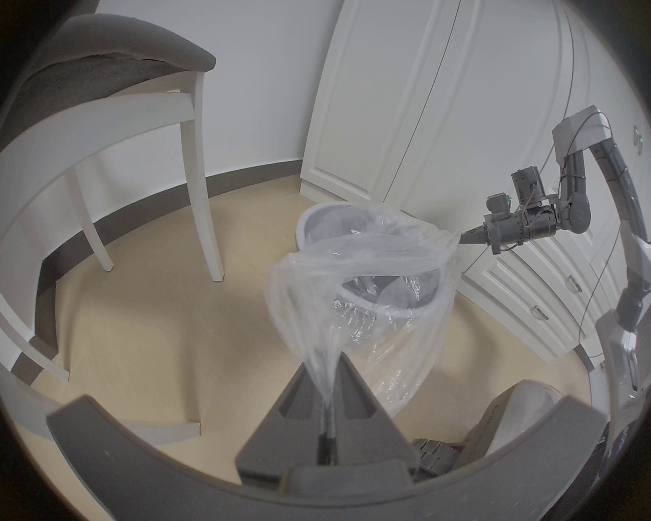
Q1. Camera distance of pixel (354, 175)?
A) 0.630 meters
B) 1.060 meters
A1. A

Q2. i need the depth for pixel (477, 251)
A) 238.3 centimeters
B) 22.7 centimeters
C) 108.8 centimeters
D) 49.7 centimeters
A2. D

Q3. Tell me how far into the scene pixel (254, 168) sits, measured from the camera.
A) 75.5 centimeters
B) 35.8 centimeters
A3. A

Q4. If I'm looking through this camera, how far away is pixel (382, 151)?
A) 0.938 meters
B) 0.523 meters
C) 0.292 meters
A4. B

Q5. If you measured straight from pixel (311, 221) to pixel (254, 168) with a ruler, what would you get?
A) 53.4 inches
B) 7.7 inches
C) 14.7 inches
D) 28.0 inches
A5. D

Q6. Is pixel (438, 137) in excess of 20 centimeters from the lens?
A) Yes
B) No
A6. A

